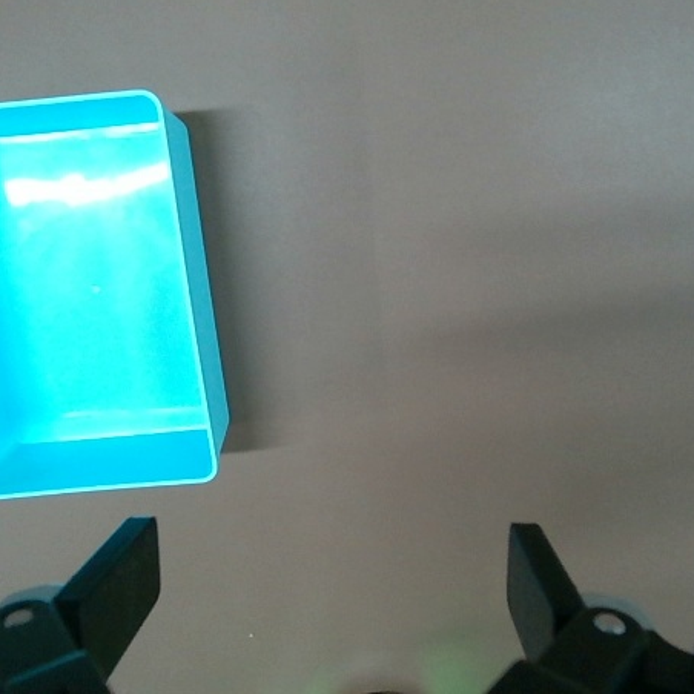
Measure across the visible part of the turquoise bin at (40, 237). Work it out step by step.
True size ≈ 32.6 cm
Opposite edges: (31, 99), (66, 491)
Apparent size = √((66 - 31)² + (491 - 99)²) = 394 px
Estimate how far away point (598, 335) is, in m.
0.595
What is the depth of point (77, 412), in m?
0.602
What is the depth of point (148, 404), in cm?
60.1
